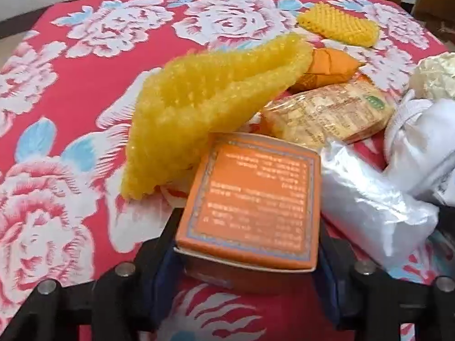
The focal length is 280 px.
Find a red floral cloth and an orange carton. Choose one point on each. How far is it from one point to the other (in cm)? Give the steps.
Red floral cloth: pixel (33, 207), depth ≈ 11.8 cm
Orange carton: pixel (248, 227), depth ≈ 8.4 cm
Offset across the image ≈ 11.9 cm
Depth offset = 11.8 − 8.4 = 3.4 cm
Total distance = √(offset across the image² + depth offset²) = √(11.9² + 3.4²) = 12.4 cm
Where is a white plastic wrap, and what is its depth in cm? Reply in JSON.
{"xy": [385, 221], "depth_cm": 11.0}
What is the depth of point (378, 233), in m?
0.11
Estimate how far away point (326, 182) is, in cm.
11.9
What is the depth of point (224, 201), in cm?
8.9
